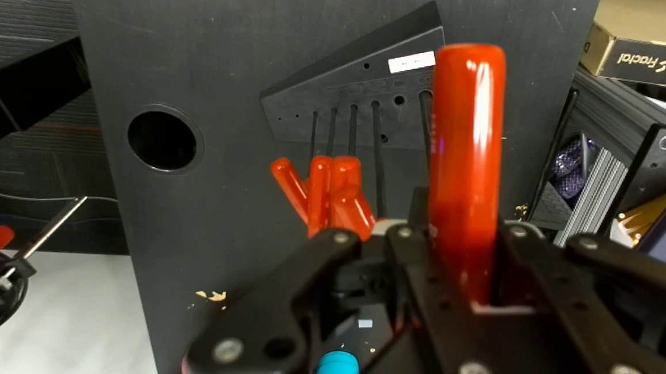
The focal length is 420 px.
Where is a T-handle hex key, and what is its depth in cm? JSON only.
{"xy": [467, 143], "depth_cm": 12.2}
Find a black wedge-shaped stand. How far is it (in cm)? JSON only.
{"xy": [329, 91], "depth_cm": 41.2}
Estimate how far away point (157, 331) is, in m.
0.614
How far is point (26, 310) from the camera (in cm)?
118.0
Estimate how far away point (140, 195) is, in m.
0.498
